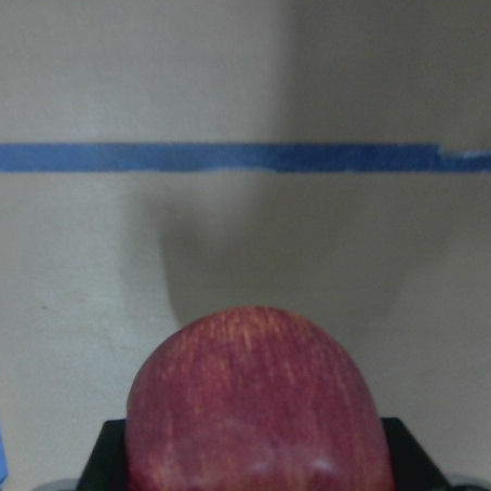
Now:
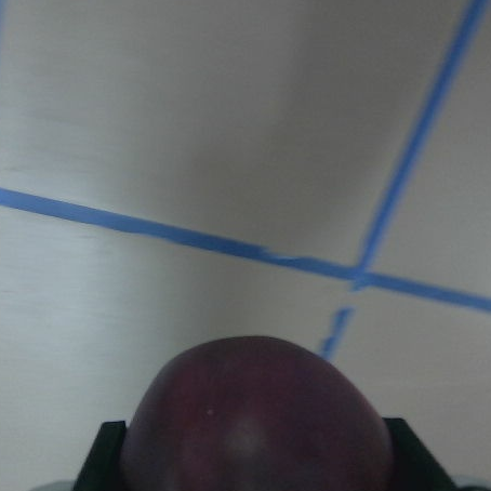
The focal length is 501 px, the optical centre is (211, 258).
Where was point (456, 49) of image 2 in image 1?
out of view
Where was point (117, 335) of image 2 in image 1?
hidden
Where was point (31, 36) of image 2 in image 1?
out of view
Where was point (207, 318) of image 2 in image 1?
[363, 288]
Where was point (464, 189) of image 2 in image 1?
out of view
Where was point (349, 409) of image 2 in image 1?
moved
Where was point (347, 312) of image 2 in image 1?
out of view
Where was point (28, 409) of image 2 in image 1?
hidden
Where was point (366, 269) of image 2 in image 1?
out of view
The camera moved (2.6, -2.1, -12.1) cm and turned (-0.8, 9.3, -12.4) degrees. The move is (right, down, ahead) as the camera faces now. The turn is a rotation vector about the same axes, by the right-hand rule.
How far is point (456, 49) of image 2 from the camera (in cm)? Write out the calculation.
Match in image 1: out of view, so can't triangulate
Estimated depth ≈ 26.9 cm
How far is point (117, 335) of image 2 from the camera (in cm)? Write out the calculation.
Match in image 1: hidden, so can't triangulate
Estimated depth ≈ 32.3 cm
